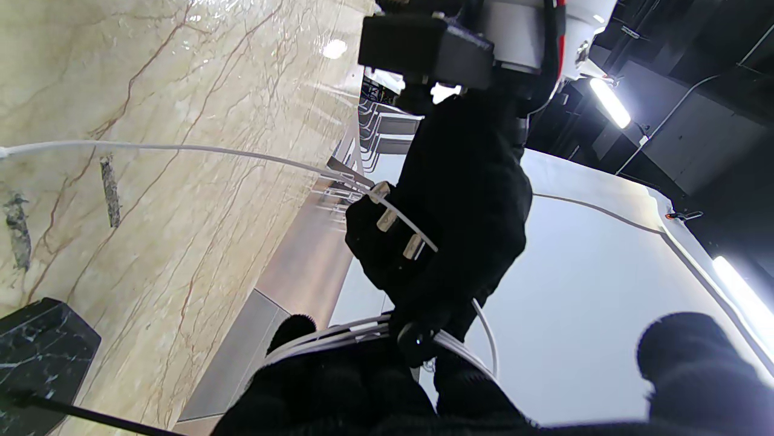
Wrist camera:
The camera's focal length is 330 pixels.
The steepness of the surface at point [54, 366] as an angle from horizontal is 0 degrees.
